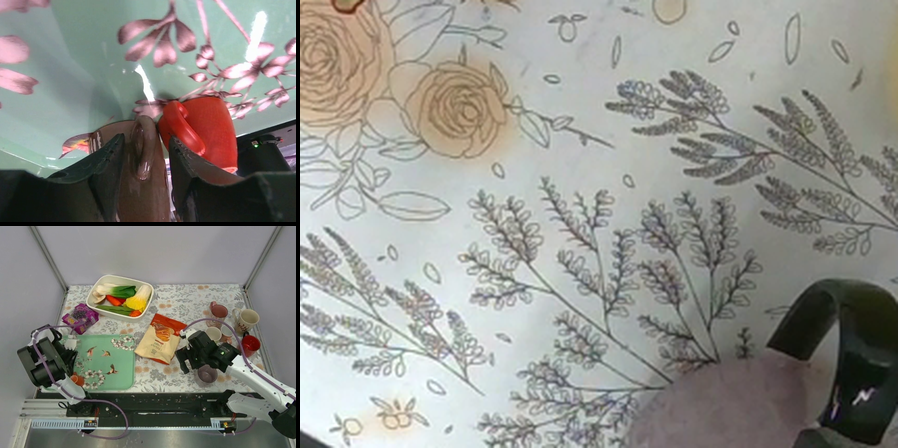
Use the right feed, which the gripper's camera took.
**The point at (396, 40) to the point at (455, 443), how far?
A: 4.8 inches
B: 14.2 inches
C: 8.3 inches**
A

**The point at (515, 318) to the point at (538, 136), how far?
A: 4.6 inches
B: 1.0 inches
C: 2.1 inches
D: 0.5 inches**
C

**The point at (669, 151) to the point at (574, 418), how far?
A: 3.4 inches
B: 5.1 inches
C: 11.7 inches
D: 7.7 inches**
A

